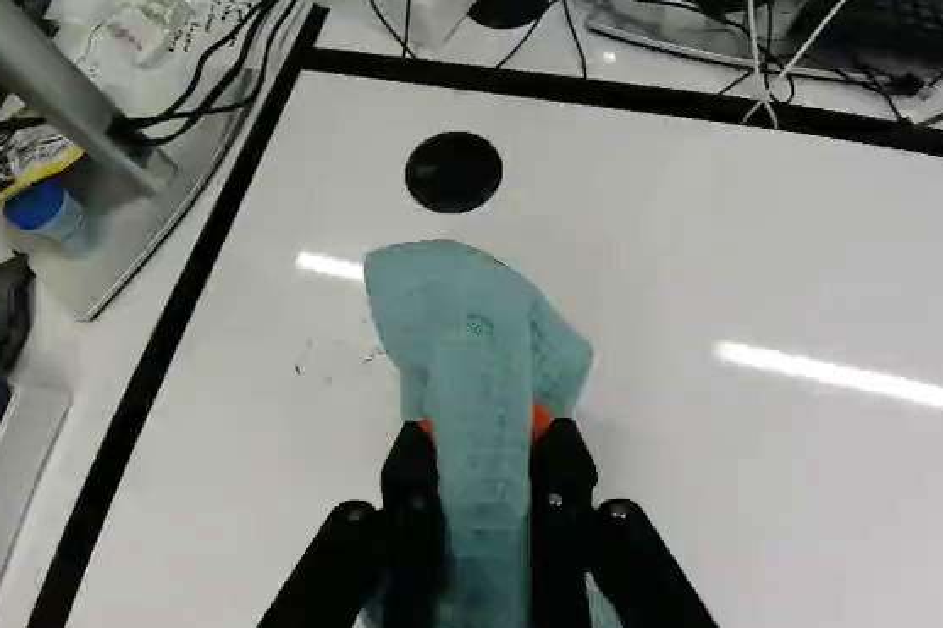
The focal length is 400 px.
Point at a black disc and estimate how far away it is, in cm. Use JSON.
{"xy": [454, 171], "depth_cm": 36.8}
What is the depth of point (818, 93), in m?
0.37
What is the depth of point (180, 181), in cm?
43.0
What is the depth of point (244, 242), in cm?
35.6
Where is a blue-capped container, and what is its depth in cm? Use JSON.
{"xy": [44, 209], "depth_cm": 39.2}
